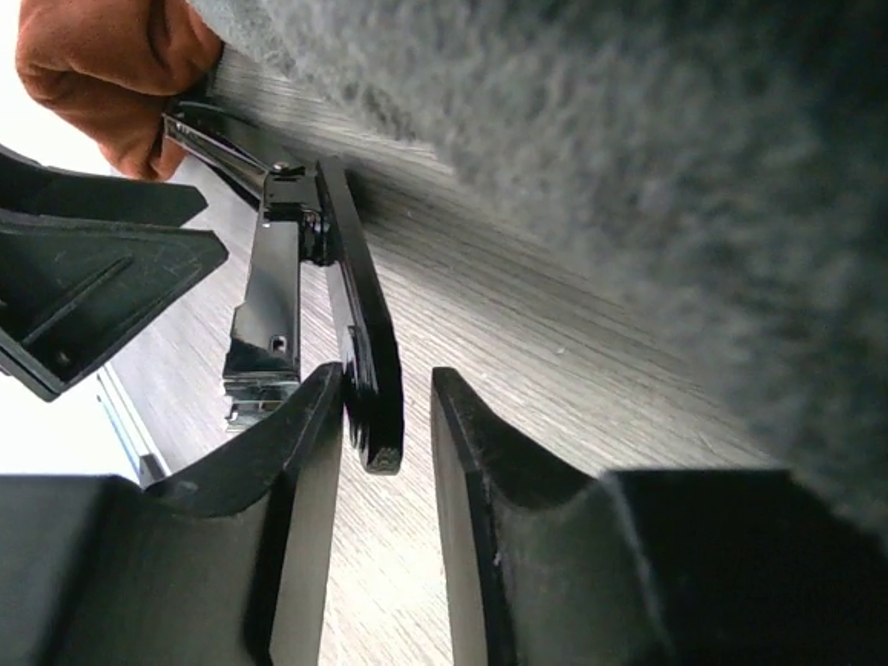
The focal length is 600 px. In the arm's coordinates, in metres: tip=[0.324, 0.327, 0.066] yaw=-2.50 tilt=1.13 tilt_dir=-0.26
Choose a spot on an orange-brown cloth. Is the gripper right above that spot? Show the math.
Orange-brown cloth: at (112, 43)
Where the gripper would land: (528, 355)
Error right in the picture: about -0.215 m
Error up in the picture: about 0.137 m
Picture right, in the arm's axes = (cos(yaw), sin(yaw)) = (cos(-2.50), sin(-2.50)) = (-0.801, -0.598)
Picture up, in the arm's axes = (-sin(yaw), cos(yaw)) = (0.598, -0.801)
Move = error right * picture right + error up * picture up = -0.215 * (-0.801, -0.598) + 0.137 * (0.598, -0.801) = (0.254, 0.019) m
New position = tip + move = (0.324, 0.327) + (0.254, 0.019) = (0.578, 0.346) m
Length of the move = sqrt(0.254^2 + 0.019^2) = 0.255 m
Lined up (within 0.02 m)? 0.255 >= 0.02, so no
